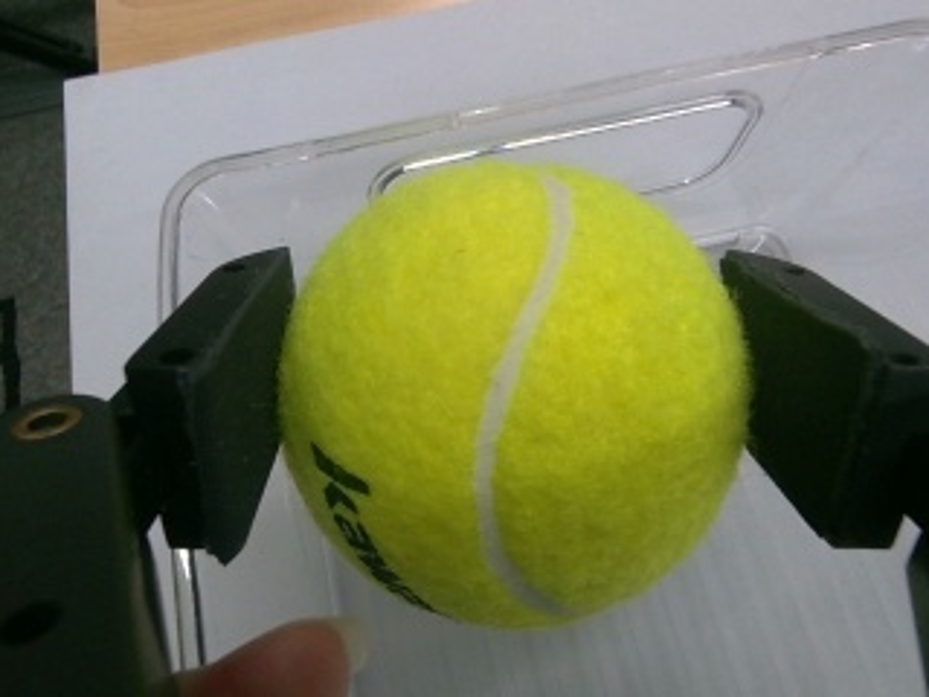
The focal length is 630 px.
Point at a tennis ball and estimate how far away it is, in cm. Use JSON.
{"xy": [512, 358], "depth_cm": 7.3}
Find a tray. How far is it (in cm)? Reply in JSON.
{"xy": [924, 219], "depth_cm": 19.3}
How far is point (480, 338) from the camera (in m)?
0.074
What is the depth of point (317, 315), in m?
0.086
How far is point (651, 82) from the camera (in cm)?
12.8
